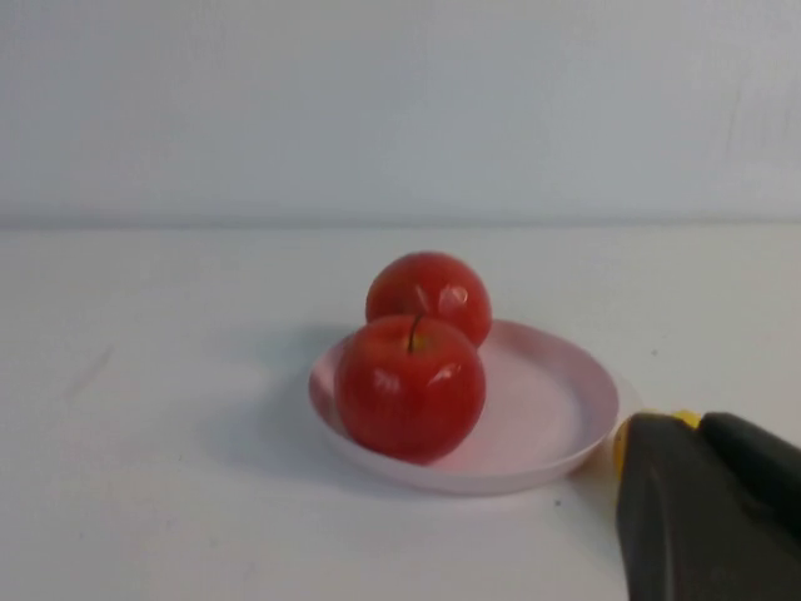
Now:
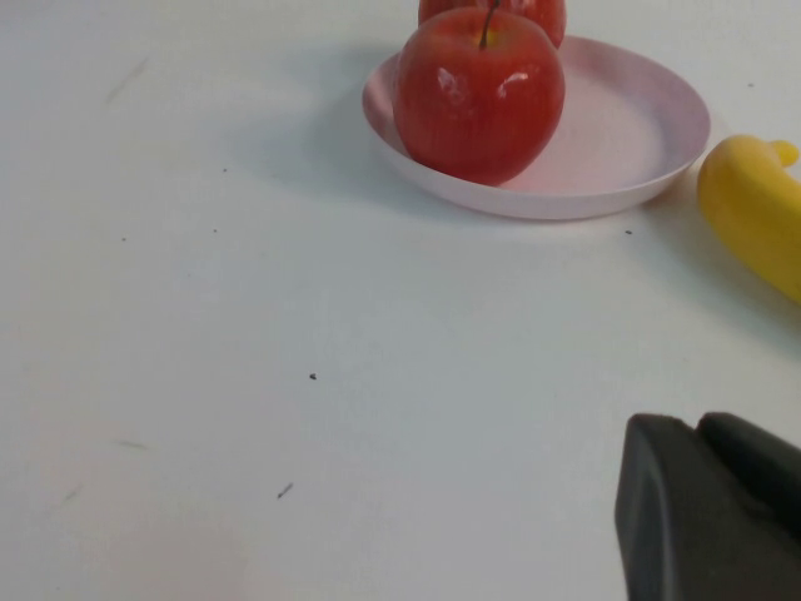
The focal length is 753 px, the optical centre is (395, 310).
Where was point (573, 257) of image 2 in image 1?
[506, 533]
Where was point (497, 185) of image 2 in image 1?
[430, 465]
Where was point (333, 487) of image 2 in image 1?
out of view
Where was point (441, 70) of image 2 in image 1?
[375, 371]
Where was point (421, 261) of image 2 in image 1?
[364, 544]
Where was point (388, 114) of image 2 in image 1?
[332, 400]
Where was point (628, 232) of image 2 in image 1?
[557, 502]
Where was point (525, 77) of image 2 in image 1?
[448, 374]
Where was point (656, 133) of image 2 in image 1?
[574, 405]
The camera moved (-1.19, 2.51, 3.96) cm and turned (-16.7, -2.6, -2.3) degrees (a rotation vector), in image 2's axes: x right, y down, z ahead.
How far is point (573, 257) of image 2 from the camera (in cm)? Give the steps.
In image 1: (506, 533)
Lens distortion: small
Without the rotation = (506, 533) rotated by (16.7, 2.6, 2.3) degrees = (532, 313)
Parallax in y = 313 - 257 = 56 px
Pixels from centre = 313 - 310 = 3 px
Depth = (focal length * move down - pixels from centre * move ahead) / parallax = (753 * 2.51 - 3 * 3.96) / 56 = (1890.03 - 11.88) / 56 = 1878.15 / 56 = 33.5 cm
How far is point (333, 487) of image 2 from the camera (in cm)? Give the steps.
In image 1: out of view, so can't triangulate
Depth ≈ 25.0 cm
